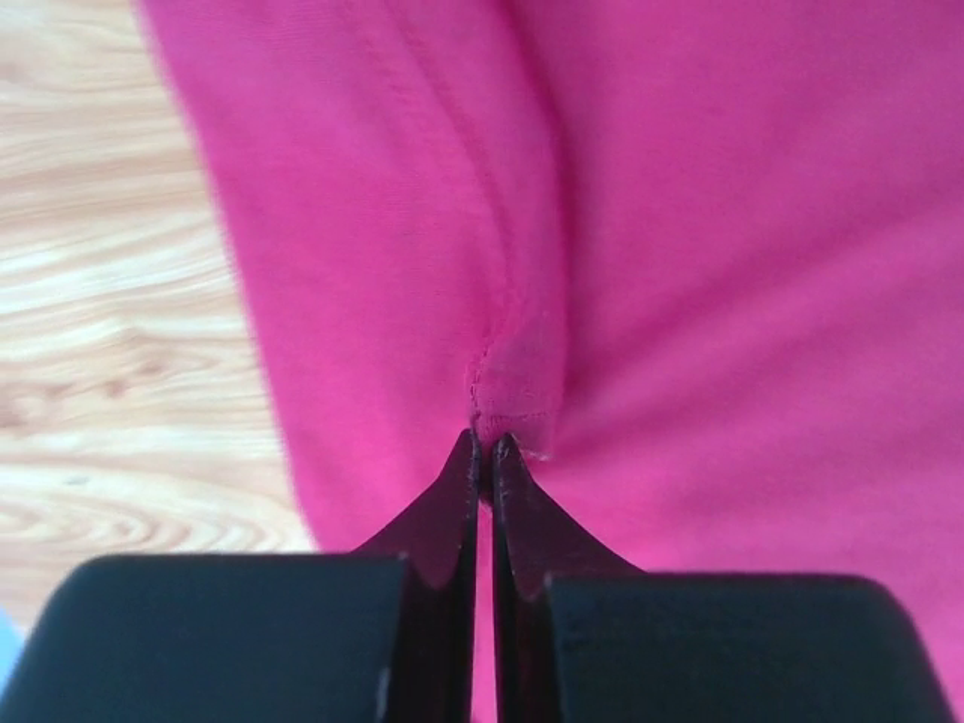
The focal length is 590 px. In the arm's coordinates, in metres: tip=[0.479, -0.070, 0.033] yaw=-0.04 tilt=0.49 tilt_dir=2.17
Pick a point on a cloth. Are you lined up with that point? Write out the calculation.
Cloth: pixel (648, 237)
Going straight down, the gripper lands at: (504, 416)
Offset right in the image ≈ 0.033 m
Offset up in the image ≈ 0.053 m
Image right, in the arm's axes = (cos(yaw), sin(yaw)) = (cos(-0.04), sin(-0.04)) = (0.999, -0.040)
Image up, in the arm's axes = (-sin(yaw), cos(yaw)) = (0.040, 0.999)
Move = offset right × image right + offset up × image up = 0.033 × (0.999, -0.040) + 0.053 × (0.040, 0.999) = (0.035, 0.052) m
New position = tip + move = (0.479, -0.070) + (0.035, 0.052) = (0.514, -0.018) m
Distance to move = √(0.035² + 0.052²) = 0.063 m
Lined up (within 0.02 m)? 0.063 ≥ 0.02, so no
